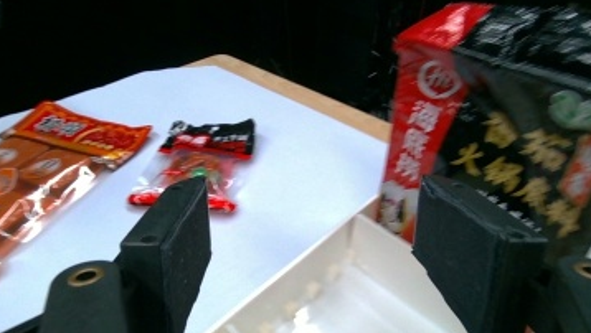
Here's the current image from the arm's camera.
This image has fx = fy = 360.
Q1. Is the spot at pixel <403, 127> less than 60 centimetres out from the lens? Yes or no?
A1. yes

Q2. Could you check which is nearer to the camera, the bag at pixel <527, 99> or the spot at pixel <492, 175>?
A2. the bag at pixel <527, 99>

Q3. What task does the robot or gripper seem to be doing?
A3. It seems to be picking up packaged food items and placing them in a white container.

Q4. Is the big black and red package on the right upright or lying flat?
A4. Upright

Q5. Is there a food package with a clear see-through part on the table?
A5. Yes, there are packages with clear see-through parts on the table.

